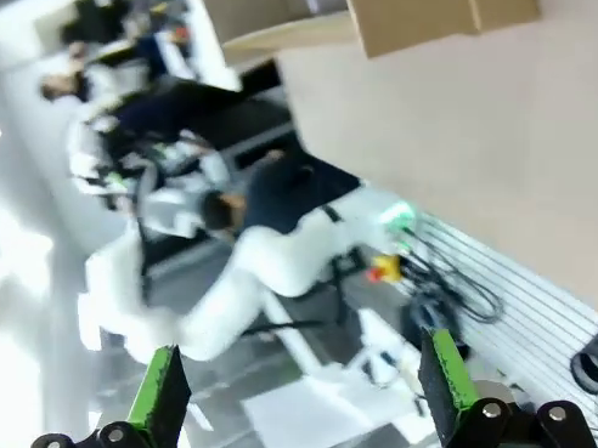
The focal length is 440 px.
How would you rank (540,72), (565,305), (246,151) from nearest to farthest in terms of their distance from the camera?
(540,72) → (565,305) → (246,151)

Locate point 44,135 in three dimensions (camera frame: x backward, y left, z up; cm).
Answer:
(-530.7, 346.7, 125.7)

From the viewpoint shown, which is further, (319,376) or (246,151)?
(246,151)

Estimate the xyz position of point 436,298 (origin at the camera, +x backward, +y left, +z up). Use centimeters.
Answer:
(-106.4, -34.7, -18.3)

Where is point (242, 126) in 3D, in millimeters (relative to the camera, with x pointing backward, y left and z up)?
(-3039, 392, 683)

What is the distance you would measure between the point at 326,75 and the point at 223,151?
80.26 inches

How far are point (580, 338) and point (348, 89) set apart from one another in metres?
0.620

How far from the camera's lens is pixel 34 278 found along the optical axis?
12.059ft

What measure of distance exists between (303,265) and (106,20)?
4.395 metres

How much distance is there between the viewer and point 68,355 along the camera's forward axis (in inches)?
141.95

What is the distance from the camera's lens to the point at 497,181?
1.772 feet

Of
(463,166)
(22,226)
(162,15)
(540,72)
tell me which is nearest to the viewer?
(540,72)

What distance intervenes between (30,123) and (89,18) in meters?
1.996

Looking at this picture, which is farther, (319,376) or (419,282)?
(319,376)

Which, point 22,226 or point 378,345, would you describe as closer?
point 378,345

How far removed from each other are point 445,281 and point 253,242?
46.9 centimetres

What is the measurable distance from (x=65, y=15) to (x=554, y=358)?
6200 millimetres

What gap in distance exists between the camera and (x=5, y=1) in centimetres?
437.1

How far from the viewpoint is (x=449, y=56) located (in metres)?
0.513

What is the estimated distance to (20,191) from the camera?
14.236 ft

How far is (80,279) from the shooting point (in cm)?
524.3

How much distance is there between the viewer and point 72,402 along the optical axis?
3116mm

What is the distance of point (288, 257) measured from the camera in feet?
3.079
